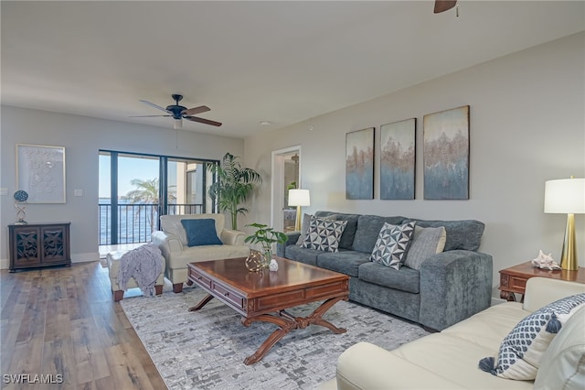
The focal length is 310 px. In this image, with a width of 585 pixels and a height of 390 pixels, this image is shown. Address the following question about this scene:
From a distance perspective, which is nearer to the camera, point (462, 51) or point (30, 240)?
point (462, 51)

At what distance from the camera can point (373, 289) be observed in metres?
3.16

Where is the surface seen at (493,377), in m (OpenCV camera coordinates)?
(0.77, 0.70, 1.20)

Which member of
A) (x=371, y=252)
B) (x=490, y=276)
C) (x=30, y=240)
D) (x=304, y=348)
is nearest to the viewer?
(x=304, y=348)

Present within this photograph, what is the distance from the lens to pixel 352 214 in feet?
14.9

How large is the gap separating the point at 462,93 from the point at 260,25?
232 centimetres

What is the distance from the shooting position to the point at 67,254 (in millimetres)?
5012

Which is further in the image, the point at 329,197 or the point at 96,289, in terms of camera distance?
the point at 329,197

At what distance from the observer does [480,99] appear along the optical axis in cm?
331

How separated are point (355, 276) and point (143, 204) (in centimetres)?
480

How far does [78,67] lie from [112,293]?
8.17 ft

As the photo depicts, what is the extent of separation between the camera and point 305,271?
283 cm

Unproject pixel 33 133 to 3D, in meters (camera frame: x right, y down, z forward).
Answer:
(-4.26, -1.01, 5.14)

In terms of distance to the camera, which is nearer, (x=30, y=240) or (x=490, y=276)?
(x=490, y=276)

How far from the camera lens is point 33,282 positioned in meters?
4.11

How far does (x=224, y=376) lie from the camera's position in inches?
78.6

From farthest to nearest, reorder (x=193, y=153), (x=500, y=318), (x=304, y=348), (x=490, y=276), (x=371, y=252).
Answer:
(x=193, y=153) > (x=371, y=252) > (x=490, y=276) > (x=304, y=348) > (x=500, y=318)

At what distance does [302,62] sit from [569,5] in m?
2.15

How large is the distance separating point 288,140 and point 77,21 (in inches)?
157

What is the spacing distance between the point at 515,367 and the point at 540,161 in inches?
96.1

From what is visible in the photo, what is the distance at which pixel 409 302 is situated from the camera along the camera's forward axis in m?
2.84

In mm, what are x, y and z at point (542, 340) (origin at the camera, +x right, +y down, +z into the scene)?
(876, 508, 1097)

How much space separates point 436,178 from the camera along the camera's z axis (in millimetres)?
3652
